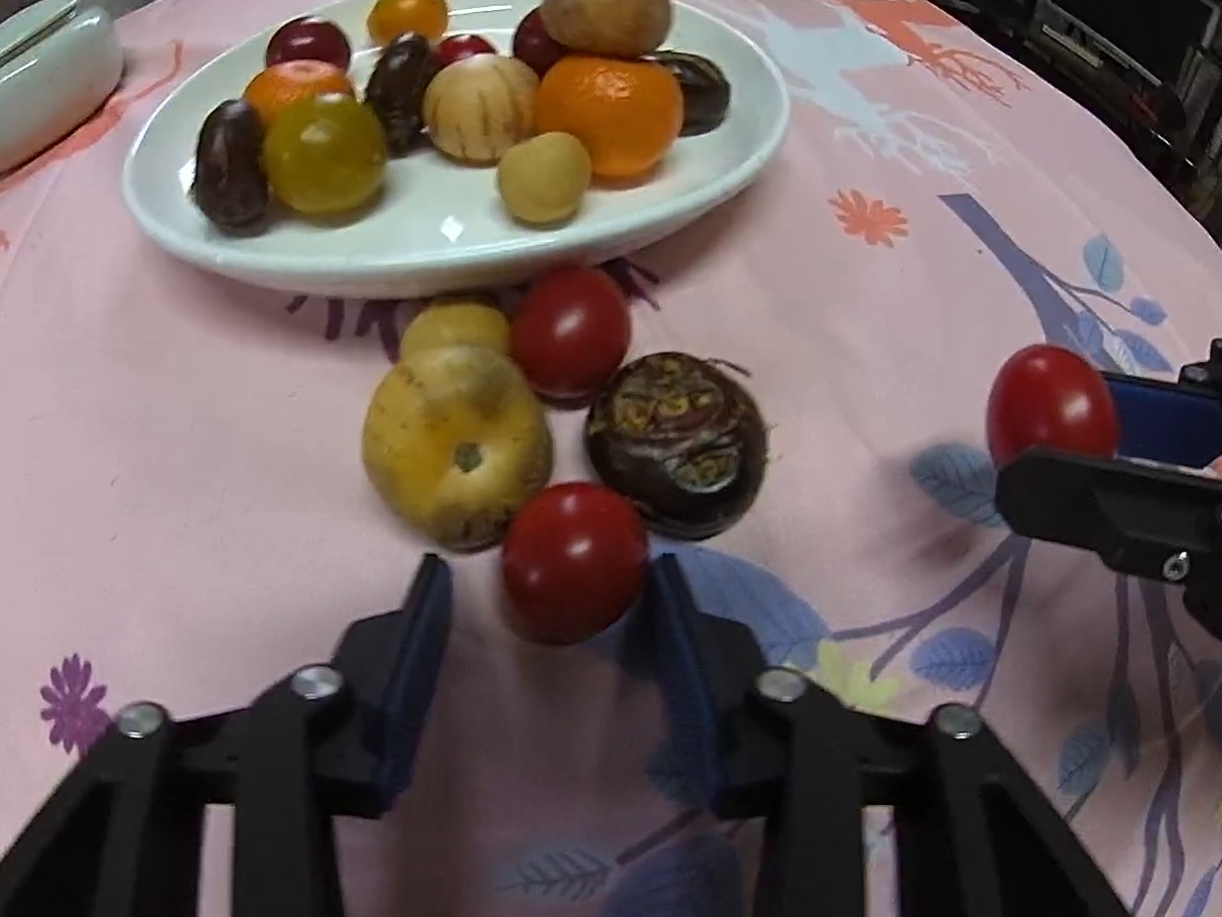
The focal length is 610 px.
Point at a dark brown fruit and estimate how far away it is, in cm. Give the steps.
Position in the image: (675, 434)
Edge pixels: (613, 378), (749, 506)
Apparent size = sqrt((749 - 613)**2 + (506 - 378)**2) = 187 px
True size ~ 4.1 cm
Distance = focal length * true size / apparent size = 610 * 4.1 / 187 = 13.4 cm
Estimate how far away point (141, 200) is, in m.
0.155
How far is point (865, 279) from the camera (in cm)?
17.9
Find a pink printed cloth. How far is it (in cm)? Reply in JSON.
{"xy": [69, 478], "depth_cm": 13.7}
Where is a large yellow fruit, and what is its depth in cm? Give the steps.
Position in the image: (455, 443)
Edge pixels: (396, 512), (517, 367)
Apparent size = sqrt((517 - 396)**2 + (512 - 367)**2) = 189 px
True size ~ 3.7 cm
Distance = focal length * true size / apparent size = 610 * 3.7 / 189 = 11.9 cm
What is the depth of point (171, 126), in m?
0.198
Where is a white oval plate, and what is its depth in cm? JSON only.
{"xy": [438, 228], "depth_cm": 18.0}
